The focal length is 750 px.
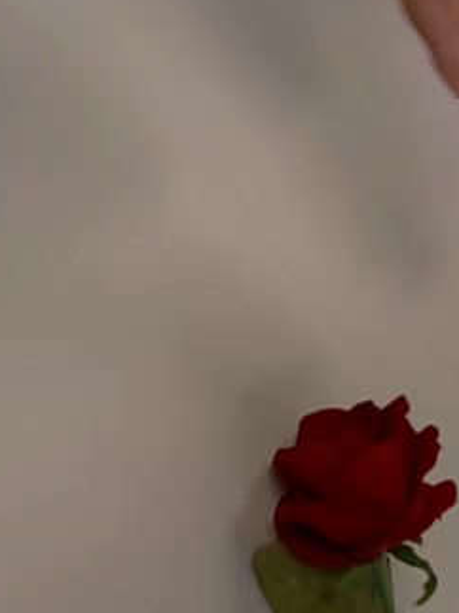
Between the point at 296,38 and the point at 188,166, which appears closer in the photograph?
the point at 188,166

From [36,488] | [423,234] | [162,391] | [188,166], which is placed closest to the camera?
[36,488]

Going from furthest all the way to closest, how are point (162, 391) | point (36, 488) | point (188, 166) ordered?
point (188, 166) → point (162, 391) → point (36, 488)

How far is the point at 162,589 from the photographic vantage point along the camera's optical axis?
29.8cm

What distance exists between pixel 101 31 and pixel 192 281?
14.2 cm

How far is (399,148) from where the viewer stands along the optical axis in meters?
0.517

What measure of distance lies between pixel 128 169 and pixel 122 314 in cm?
7.9

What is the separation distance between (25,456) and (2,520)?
28mm

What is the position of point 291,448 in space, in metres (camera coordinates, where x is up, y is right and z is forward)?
(-0.065, 0.028, 0.332)

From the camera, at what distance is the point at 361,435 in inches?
12.77

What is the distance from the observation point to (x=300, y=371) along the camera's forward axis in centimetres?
39.0

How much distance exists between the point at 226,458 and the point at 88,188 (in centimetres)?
14.3

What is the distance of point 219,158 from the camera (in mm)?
418

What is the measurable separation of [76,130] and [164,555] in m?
0.206

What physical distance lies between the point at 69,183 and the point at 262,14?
20.4cm

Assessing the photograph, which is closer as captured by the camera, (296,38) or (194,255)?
(194,255)

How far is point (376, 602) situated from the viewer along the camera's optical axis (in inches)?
13.39

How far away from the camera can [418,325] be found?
1.503 feet

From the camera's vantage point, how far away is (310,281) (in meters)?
0.420

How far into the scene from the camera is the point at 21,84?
1.193 ft

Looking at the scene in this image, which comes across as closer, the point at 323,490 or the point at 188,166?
the point at 323,490

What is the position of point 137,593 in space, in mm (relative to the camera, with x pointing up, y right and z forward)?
(-118, -38, 292)

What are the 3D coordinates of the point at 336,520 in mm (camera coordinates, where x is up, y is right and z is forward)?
(-90, 45, 304)
